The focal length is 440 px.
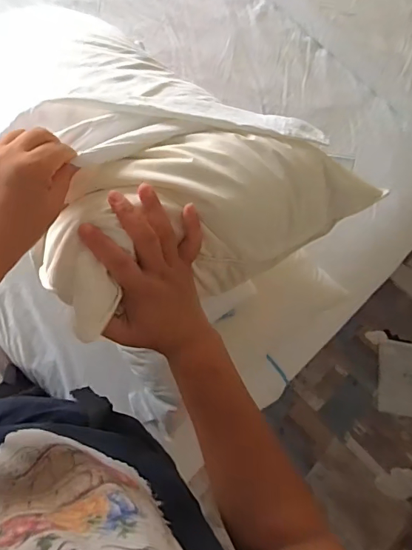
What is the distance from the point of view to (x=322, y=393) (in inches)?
53.68

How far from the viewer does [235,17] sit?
986 mm

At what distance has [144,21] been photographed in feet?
3.068

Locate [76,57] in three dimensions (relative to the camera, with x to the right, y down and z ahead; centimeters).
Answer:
(-18.1, -30.5, 54.1)

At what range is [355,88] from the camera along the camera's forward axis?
100.2 centimetres

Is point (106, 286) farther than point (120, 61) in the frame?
No

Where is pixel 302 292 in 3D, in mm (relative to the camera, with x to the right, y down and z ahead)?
(168, 18, 857)

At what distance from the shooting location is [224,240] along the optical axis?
1.513ft

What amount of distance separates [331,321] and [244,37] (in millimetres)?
671

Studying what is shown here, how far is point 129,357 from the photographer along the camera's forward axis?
78.5cm

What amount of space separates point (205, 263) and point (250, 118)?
0.625ft

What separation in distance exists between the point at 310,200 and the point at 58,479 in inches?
14.82

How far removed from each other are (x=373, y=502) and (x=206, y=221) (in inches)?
46.97

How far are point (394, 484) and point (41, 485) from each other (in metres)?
1.241

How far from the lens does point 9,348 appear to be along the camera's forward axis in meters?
0.821

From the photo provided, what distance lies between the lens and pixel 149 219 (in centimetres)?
40.3

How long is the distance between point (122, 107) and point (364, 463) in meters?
1.230

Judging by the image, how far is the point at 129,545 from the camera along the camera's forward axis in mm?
281

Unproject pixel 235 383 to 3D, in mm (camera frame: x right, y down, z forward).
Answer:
(22, 97, 450)
